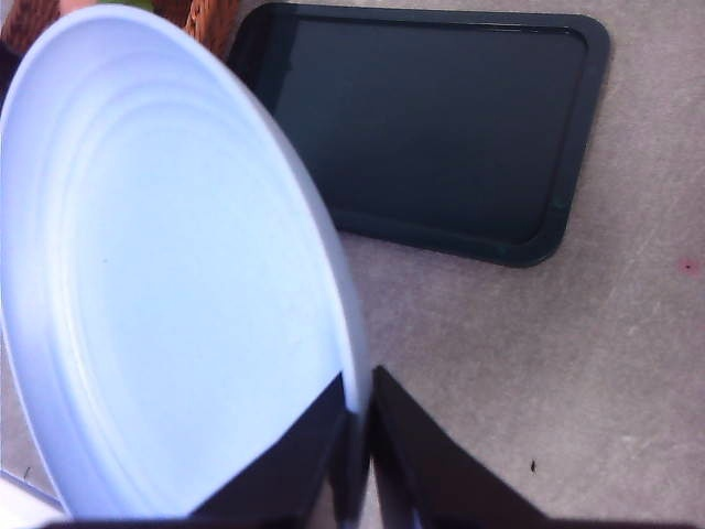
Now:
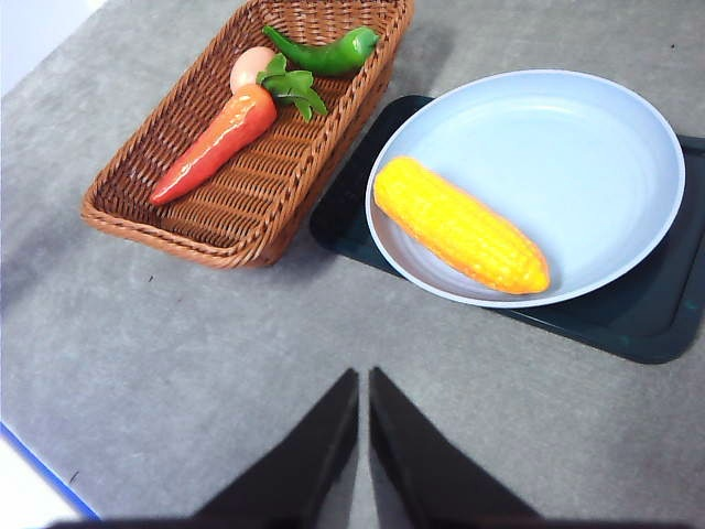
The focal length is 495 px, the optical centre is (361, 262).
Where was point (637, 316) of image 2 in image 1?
[511, 224]
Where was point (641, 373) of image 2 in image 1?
[518, 277]
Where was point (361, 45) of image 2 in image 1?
out of view
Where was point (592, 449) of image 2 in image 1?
[480, 356]
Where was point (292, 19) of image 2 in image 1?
out of view
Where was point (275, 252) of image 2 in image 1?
hidden
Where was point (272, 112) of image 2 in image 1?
hidden
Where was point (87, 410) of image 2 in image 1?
[20, 409]
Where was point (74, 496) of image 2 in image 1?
[33, 489]
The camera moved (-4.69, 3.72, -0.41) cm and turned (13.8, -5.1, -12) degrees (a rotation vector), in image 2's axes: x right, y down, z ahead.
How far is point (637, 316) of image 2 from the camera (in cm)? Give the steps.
Same point in image 1: (511, 224)
Lens distortion: small
With the camera's turn undone = (511, 224) rotated by (-13.8, 5.1, 12) degrees = (556, 383)
Parallax in x = 556 - 637 = -81 px
Pixels from centre = 556 - 361 = 195 px
Depth = (focal length · move right - pixels from centre · move ahead) / parallax = (495 · (-4.69) - 195 · (-0.41)) / (-81) = (-2321.55 - (-79.95)) / (-81) = -2241.6 / (-81) = 27.7 cm
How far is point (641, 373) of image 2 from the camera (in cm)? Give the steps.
Same point in image 1: (518, 277)
Lens distortion: small
With the camera's turn undone = (518, 277) rotated by (-13.8, 5.1, 12) degrees = (556, 442)
Parallax in x = 556 - 641 = -85 px
Pixels from centre = 556 - 361 = 195 px
Depth = (focal length · move right - pixels from centre · move ahead) / parallax = (495 · (-4.69) - 195 · (-0.41)) / (-85) = (-2321.55 - (-79.95)) / (-85) = -2241.6 / (-85) = 26.4 cm
